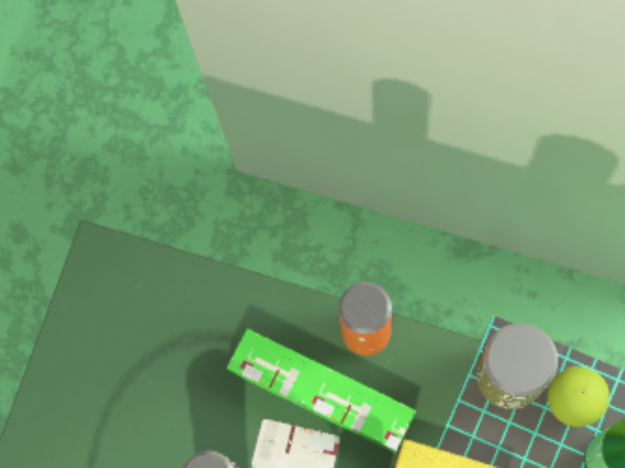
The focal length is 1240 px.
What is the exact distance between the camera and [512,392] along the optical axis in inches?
48.09

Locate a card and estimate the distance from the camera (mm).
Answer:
(295, 452), 1324 mm

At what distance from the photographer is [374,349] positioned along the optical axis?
51.78 inches

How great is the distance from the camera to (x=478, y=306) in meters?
2.116

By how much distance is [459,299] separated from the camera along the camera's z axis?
212.2cm

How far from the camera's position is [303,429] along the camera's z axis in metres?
1.330
